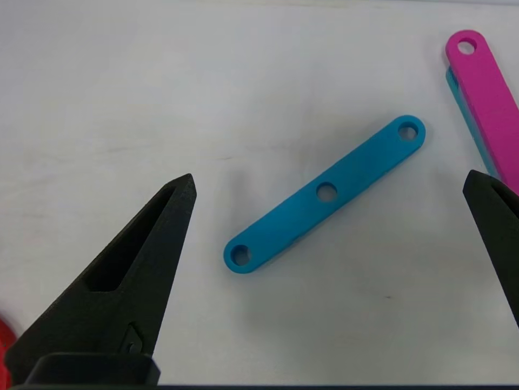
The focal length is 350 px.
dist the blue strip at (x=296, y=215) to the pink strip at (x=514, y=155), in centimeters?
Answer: 10.4 cm
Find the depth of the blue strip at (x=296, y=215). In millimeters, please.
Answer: 166 mm
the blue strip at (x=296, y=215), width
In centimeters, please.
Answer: 1.8 cm
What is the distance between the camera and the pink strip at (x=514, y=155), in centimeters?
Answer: 16.1 cm
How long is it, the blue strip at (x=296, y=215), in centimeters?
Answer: 11.6 cm
